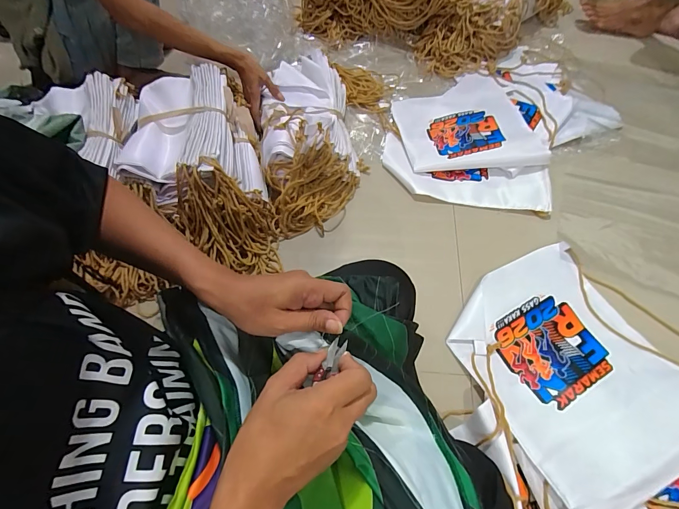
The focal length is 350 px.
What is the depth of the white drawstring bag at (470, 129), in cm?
92.1
